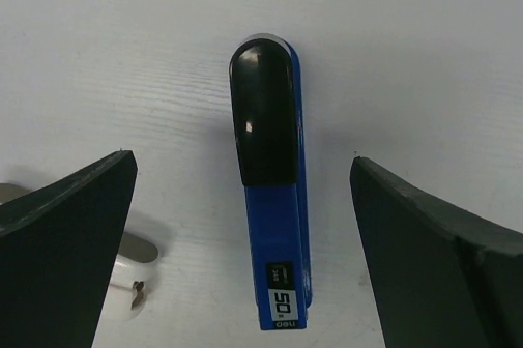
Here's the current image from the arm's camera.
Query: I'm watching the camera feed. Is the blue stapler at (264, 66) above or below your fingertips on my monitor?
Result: above
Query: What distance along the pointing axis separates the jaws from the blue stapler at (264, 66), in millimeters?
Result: ~42mm
